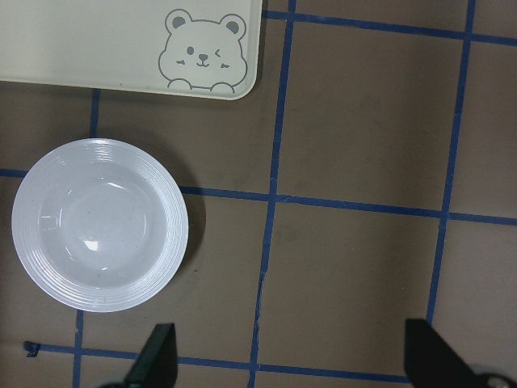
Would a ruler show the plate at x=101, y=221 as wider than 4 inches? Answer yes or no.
yes

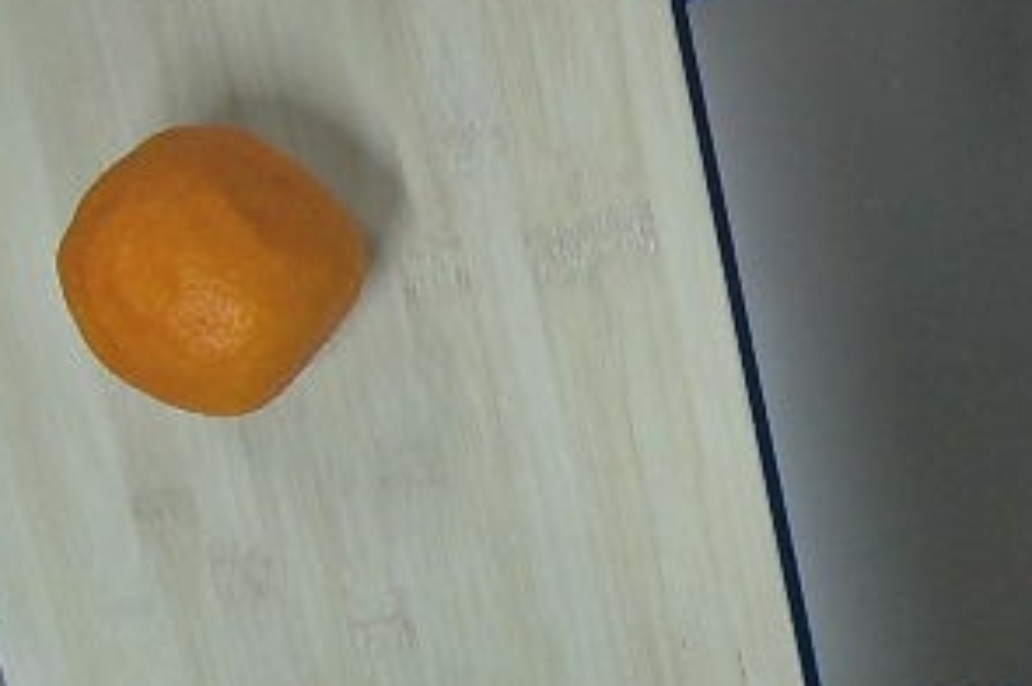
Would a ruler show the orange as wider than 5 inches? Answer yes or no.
no

